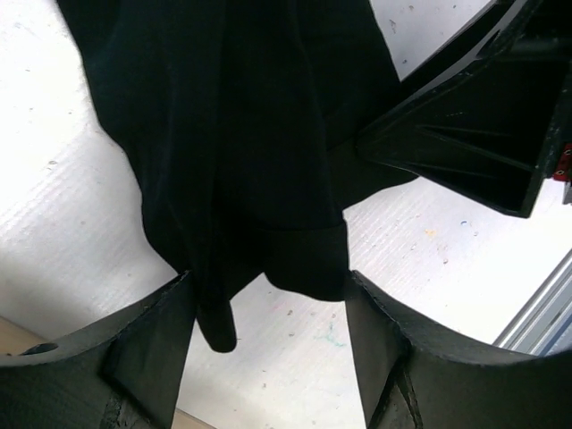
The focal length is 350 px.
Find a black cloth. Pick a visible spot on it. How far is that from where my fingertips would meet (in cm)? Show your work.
Where the fingertips would meet: pixel (272, 275), depth ≈ 14.8 cm
Black cloth: pixel (227, 98), depth ≈ 14.1 cm
Ahead = object depth − fingertip depth = 14.1 − 14.8 = -0.7 cm
Right of the fingertips ≈ -1.8 cm
Down from the fingertips ≈ -7.3 cm
Distance = √(ahead² + right² + down²) = √((-0.7)² + (-1.8)² + (-7.3)²) = 7.6 cm
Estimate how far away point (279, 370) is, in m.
0.214
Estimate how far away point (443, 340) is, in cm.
7.7
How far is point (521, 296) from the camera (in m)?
0.303
